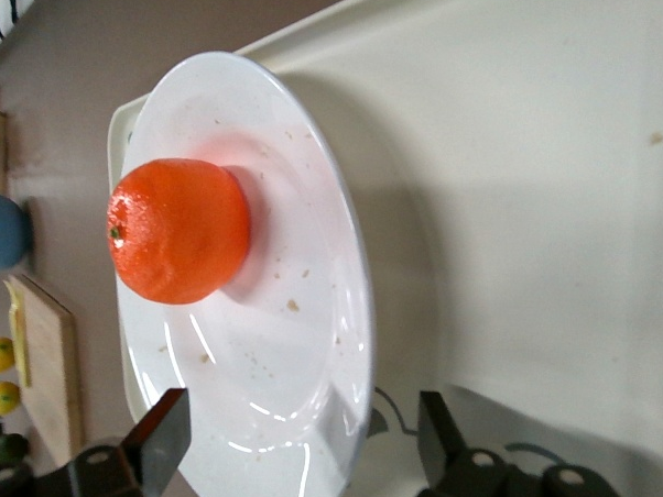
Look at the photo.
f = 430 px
The point at x=443, y=144 sits 0.143 m from the camera.
The point at x=455, y=306 sits 0.145 m from the camera.
The point at x=200, y=29 sits 0.248 m from the camera.
The point at x=633, y=75 sits 0.104 m from the camera.
